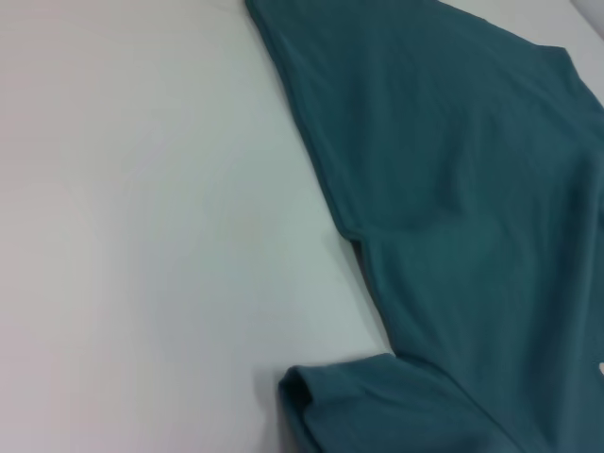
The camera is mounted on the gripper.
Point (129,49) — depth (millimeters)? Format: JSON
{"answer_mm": 334}
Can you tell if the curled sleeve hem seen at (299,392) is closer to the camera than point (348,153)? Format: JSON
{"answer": true}
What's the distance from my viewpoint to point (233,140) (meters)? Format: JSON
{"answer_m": 0.332}
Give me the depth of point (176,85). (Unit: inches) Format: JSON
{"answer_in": 13.2}
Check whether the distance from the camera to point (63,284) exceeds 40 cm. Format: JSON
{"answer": false}
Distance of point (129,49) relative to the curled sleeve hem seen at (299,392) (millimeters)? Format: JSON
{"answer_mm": 217}
